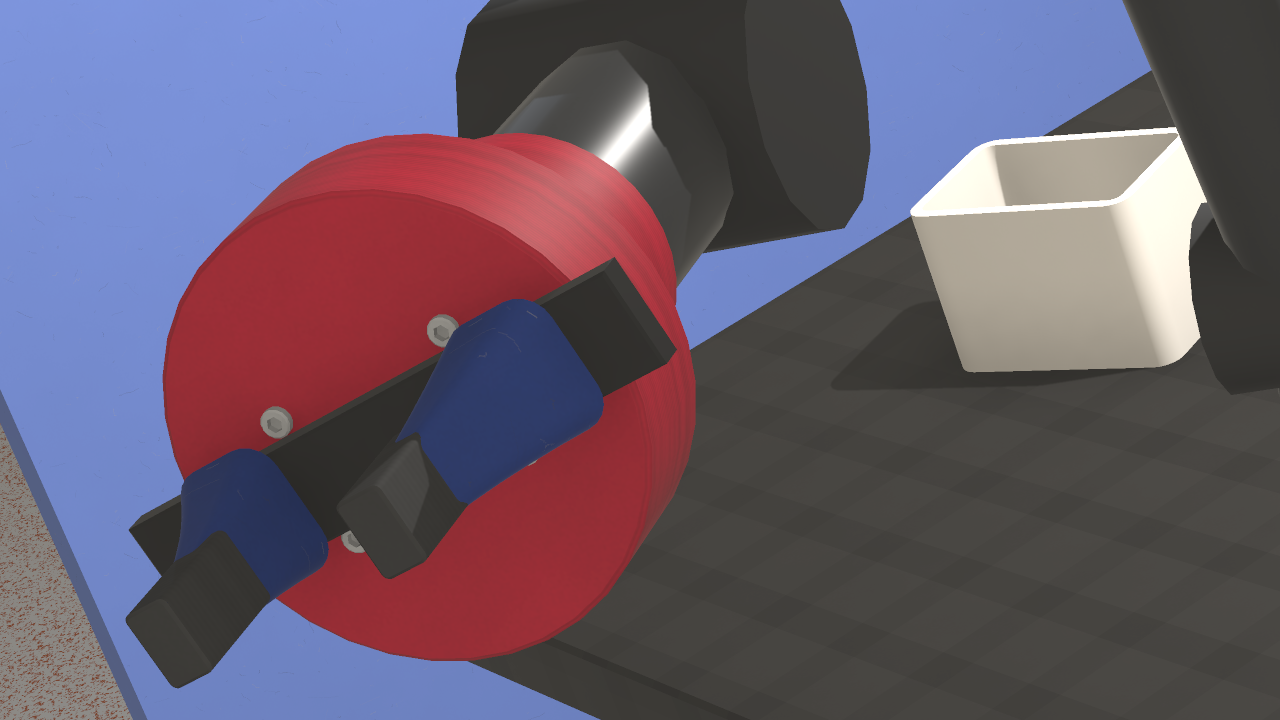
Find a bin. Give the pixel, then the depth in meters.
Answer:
(1065, 251), 1.403 meters

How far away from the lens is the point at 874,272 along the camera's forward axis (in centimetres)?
157.1

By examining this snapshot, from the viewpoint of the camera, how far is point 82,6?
170.5 cm

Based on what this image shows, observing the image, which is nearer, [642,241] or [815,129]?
[642,241]

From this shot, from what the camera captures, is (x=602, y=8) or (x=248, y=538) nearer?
(x=248, y=538)

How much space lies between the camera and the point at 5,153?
169.7 cm

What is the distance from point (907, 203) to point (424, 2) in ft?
0.959

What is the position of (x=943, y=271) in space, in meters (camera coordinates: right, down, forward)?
(0.109, -0.032, 1.438)

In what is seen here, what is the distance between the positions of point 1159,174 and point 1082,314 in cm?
5.7

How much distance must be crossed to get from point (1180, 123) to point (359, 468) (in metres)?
0.461

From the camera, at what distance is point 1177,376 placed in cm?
139.5

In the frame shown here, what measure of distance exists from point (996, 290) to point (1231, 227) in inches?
15.37

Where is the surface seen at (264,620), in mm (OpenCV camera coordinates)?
(-169, 117, 1800)

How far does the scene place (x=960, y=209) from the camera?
142.5cm

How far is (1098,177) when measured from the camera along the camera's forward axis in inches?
57.11

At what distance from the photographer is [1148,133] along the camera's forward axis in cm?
142.9

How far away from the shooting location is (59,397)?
1.728m

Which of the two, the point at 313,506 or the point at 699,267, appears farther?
the point at 699,267
